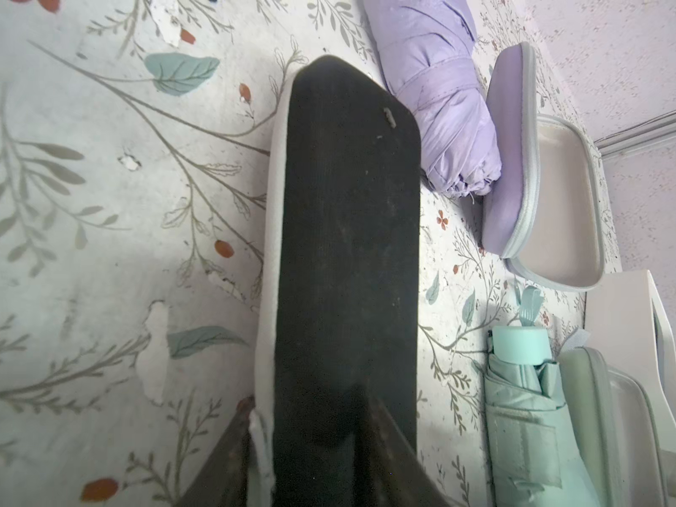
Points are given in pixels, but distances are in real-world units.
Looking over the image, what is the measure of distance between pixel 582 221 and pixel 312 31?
0.29 m

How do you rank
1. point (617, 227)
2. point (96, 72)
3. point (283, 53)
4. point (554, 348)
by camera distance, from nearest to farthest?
point (96, 72), point (283, 53), point (554, 348), point (617, 227)

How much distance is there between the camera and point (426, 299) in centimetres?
18.4

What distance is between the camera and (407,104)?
184 millimetres

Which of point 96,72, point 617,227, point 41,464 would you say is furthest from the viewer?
point 617,227

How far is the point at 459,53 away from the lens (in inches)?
6.88

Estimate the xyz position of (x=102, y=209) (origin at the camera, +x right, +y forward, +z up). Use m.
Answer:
(-0.074, 0.084, 0.013)

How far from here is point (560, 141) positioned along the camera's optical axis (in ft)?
1.07

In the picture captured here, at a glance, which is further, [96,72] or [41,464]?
[96,72]

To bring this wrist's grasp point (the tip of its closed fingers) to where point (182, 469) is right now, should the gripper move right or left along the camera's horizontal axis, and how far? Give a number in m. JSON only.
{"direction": "left", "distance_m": 0.041}

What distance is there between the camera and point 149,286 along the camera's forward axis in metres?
0.09

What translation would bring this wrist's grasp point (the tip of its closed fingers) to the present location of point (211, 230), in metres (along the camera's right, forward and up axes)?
(-0.041, 0.008, 0.058)

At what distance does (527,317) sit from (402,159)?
0.708ft

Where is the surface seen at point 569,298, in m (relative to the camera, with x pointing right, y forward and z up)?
(0.283, 0.371, -0.052)

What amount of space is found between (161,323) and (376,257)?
7.6cm

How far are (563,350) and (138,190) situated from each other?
37.7cm

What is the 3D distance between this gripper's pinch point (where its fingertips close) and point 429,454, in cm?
10.3

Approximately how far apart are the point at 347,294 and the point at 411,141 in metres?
0.08

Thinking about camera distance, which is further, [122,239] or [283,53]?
[283,53]

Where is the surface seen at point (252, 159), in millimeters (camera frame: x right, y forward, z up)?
(-38, 120, 38)

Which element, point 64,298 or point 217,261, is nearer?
point 64,298

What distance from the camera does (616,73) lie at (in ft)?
1.94

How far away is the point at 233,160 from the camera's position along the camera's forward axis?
11.4 centimetres

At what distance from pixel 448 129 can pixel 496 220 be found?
0.08 meters

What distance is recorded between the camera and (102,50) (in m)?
0.09

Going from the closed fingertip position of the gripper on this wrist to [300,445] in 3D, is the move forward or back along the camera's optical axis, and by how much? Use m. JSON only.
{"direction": "back", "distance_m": 0.022}

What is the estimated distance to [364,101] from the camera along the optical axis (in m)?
0.11
